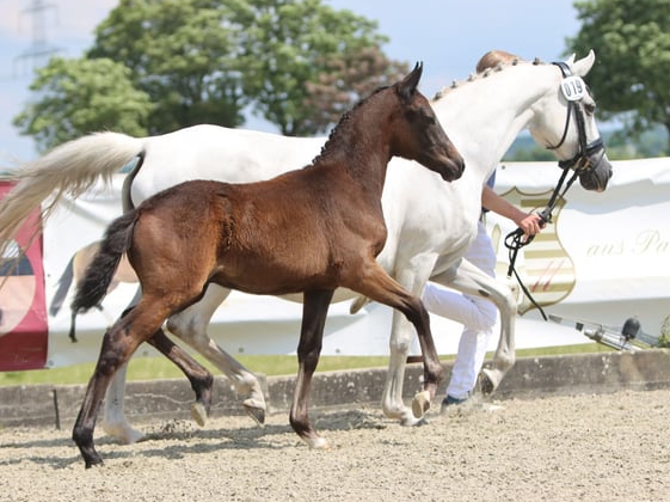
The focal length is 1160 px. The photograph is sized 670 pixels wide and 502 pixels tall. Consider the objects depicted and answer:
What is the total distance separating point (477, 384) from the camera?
28.0 feet

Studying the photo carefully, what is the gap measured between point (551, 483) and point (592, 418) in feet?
6.63

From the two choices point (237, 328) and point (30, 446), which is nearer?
point (30, 446)

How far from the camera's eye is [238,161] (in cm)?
720

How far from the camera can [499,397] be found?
8468 millimetres

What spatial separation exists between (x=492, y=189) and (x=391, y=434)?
7.88 feet

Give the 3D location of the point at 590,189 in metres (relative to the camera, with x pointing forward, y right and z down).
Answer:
(8.06, 1.77, -0.43)

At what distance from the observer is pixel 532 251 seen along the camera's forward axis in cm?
925

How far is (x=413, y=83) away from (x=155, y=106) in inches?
2116

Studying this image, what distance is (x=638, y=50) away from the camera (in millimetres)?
51712

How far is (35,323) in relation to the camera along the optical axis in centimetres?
857

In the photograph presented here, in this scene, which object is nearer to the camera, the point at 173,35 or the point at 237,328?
the point at 237,328

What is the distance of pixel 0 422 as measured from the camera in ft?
26.0

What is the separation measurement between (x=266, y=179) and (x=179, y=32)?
57327mm

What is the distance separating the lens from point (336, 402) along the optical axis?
27.0 feet

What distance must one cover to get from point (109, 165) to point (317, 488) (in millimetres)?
2668

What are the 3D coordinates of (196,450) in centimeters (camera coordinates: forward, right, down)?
(671, -79, 114)

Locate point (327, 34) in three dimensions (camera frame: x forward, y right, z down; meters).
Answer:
(64.80, -0.40, -12.11)

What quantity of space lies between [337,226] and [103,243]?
123 centimetres

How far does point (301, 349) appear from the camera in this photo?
21.6 feet

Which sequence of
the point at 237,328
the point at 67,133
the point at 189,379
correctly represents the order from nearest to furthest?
1. the point at 189,379
2. the point at 237,328
3. the point at 67,133

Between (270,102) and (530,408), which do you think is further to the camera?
(270,102)

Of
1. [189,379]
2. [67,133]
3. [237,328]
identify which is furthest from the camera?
[67,133]
